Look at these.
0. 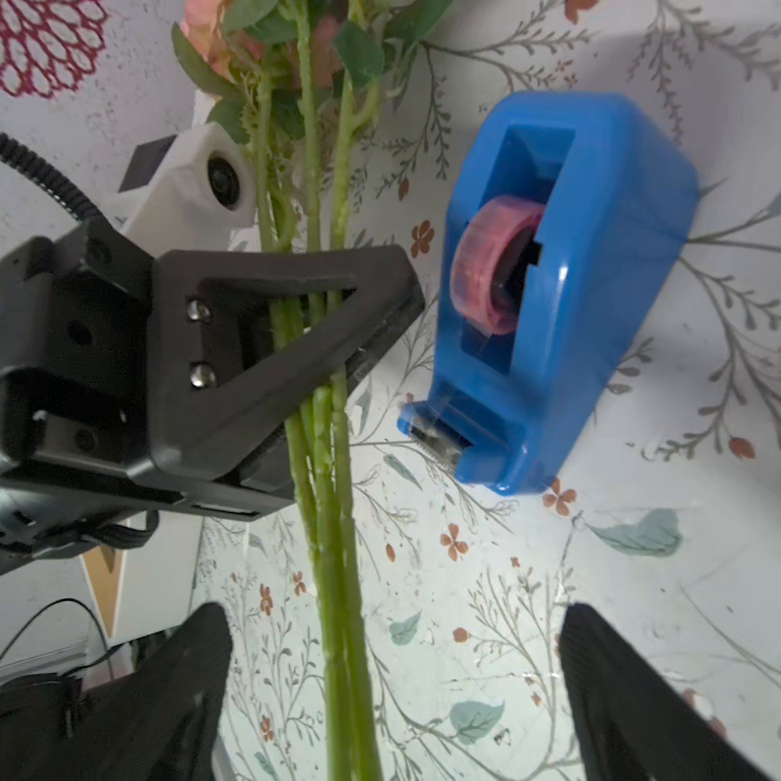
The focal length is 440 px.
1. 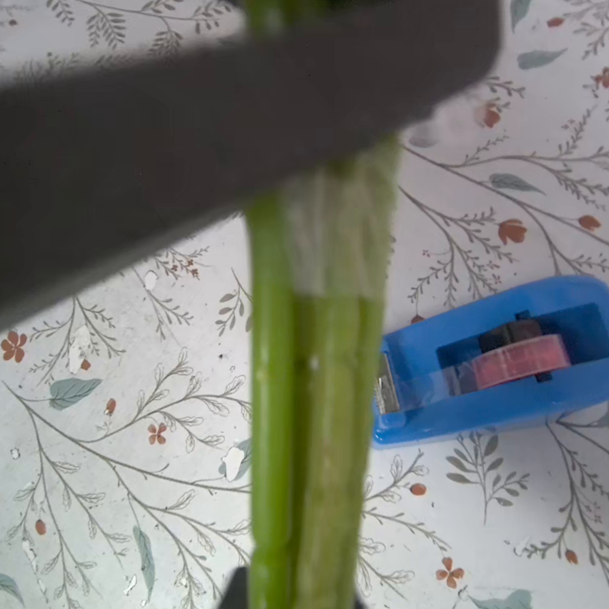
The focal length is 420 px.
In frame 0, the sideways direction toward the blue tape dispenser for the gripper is right.
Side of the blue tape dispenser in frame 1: right.
